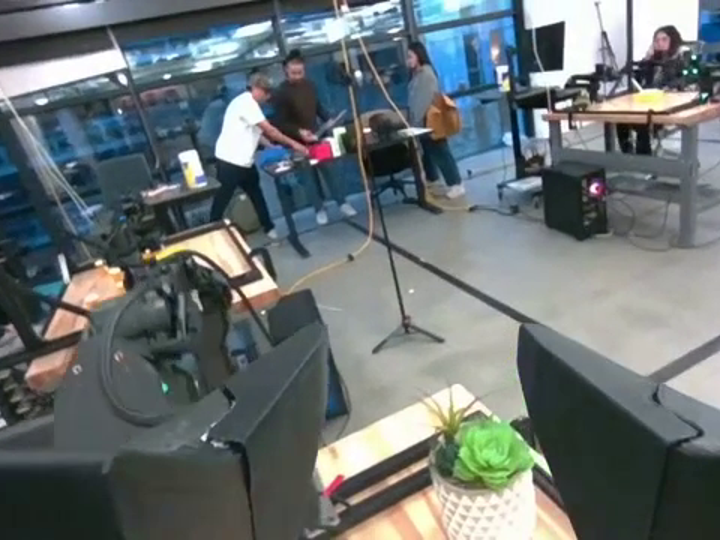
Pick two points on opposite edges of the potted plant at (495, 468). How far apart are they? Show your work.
True span ≈ 12.6 cm
Endpoints: (431, 470), (531, 468)
Span in pixels = √((531 − 431)² + (470 − 468)²) = 100 px
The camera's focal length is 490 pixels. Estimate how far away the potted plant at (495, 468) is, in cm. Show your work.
Depth = focal length × true span ÷ span in pixels = 490 × 12.6 ÷ 100 = 61.7 cm
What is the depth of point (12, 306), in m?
1.499
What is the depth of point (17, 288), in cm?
152.4
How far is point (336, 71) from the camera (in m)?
4.883
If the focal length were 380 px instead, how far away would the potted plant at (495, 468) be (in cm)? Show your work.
Depth = focal length × true span ÷ span in pixels = 380 × 12.6 ÷ 100 = 47.9 cm
